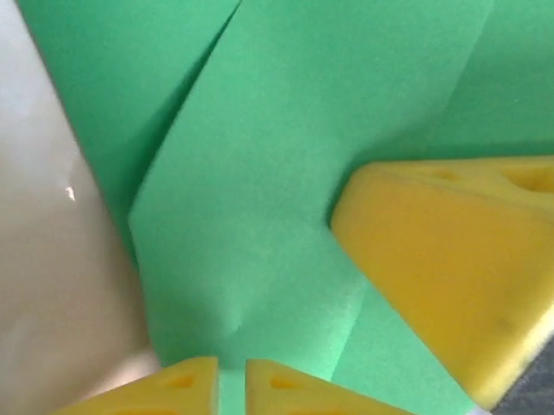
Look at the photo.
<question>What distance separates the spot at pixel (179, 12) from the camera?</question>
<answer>6.4 centimeters.</answer>
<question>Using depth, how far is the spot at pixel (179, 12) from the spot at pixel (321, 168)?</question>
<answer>3.6 centimeters.</answer>
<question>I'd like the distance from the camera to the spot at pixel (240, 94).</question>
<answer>7.3 centimeters.</answer>
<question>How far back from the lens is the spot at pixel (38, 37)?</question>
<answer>5.9 centimeters.</answer>
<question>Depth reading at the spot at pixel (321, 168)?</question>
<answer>8.4 centimeters.</answer>
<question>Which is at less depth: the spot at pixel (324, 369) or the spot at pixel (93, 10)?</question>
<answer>The spot at pixel (93, 10).</answer>
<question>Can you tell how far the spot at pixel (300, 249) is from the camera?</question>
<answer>9.0 centimeters.</answer>
